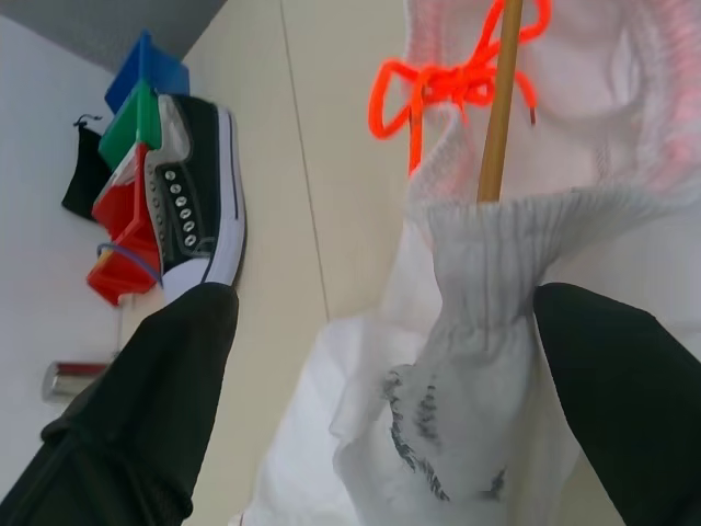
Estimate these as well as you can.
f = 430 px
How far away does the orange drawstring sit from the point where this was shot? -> 15.4 centimeters from the camera.
